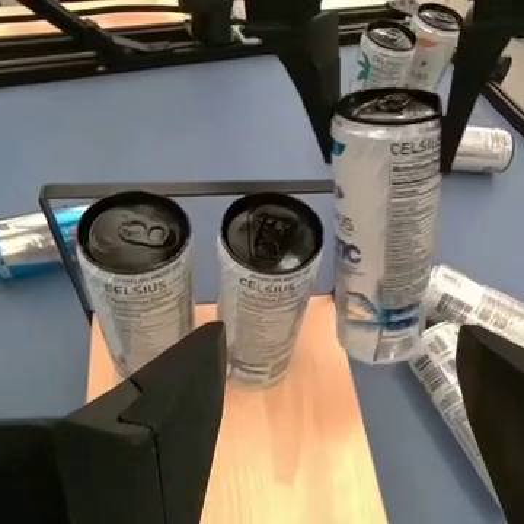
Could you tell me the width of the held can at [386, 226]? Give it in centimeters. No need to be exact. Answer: 5
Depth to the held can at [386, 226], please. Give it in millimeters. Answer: 234
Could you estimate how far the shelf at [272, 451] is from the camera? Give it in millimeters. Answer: 321
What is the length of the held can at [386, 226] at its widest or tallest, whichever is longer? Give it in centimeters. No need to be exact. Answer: 15
